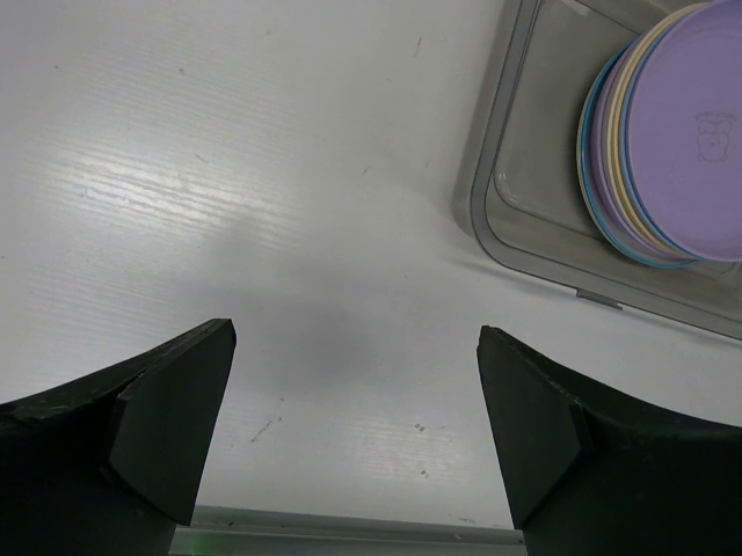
The side offset from the fingertips to the purple plate at (684, 126) works out to 25.3cm right.
The approach depth from the fingertips to the purple plate at (684, 126) is about 24.3cm.
